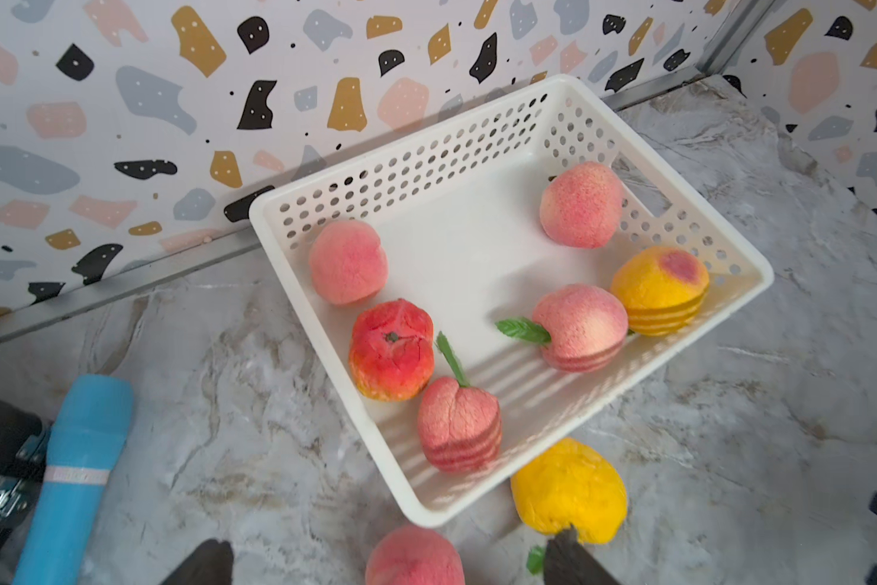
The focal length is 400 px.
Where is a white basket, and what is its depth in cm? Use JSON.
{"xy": [448, 189], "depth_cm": 42.1}
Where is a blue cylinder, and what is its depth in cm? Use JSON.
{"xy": [93, 424], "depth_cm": 27.4}
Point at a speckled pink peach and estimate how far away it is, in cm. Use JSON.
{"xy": [582, 199], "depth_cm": 35.4}
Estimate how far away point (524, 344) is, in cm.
36.1
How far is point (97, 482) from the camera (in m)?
0.273
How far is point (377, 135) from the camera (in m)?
0.406
